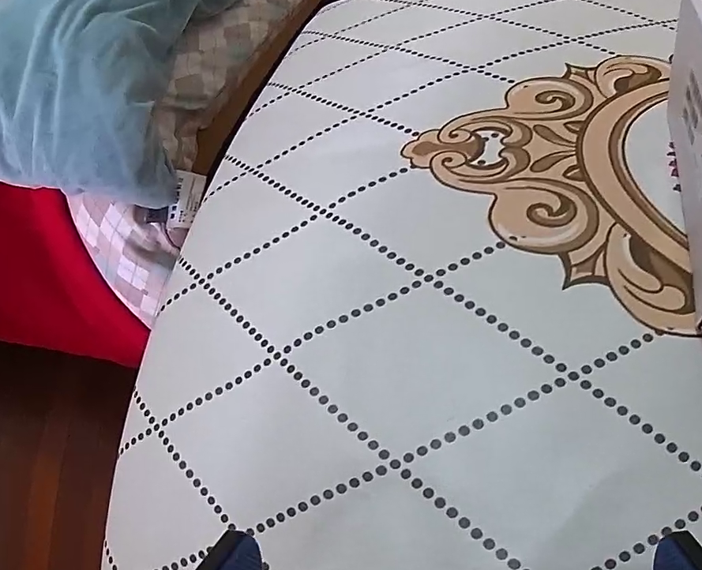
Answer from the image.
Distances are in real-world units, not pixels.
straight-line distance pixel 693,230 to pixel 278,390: 0.161 meters
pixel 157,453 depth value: 0.182 meters
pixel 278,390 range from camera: 0.174 meters
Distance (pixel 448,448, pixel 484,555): 0.035 meters
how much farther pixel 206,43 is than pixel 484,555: 0.297 meters
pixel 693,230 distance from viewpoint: 0.139 meters
